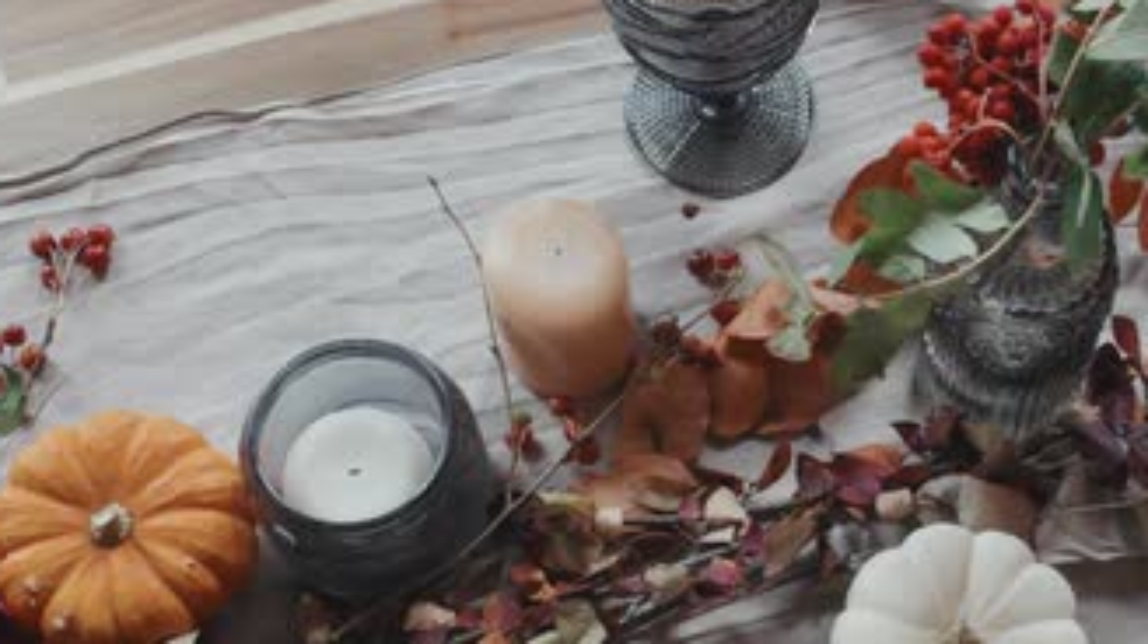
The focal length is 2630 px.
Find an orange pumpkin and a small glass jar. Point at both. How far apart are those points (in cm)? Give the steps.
Orange pumpkin: pixel (120, 537), depth ≈ 89.3 cm
Small glass jar: pixel (1023, 323), depth ≈ 91.0 cm
Offset across the image ≈ 31.7 cm
Depth offset = 91.0 - 89.3 = 1.7 cm
Straight-line distance = √(offset across the image² + depth offset²) = √(31.7² + 1.7²) = 31.7 cm
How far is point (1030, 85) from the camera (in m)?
0.841
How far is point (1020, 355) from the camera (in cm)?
92.9
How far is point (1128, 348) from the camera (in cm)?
95.4
